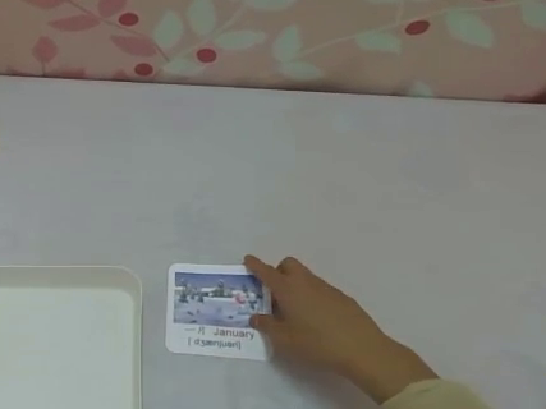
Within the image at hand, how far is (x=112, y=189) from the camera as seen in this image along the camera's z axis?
649 mm

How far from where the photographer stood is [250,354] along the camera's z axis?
58.4cm

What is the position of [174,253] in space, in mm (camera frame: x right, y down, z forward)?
(-99, 56, 619)

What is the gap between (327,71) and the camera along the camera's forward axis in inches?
30.50

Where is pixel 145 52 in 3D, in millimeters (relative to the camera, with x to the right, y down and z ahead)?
(-153, -209, 723)

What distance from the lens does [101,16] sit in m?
0.66

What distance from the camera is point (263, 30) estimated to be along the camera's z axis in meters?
0.71

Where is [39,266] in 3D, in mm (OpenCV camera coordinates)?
(-231, 73, 578)

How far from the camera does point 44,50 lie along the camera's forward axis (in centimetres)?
69.0

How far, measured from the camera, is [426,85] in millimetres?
798

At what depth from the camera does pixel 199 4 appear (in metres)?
0.67

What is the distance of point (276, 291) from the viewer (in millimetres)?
574
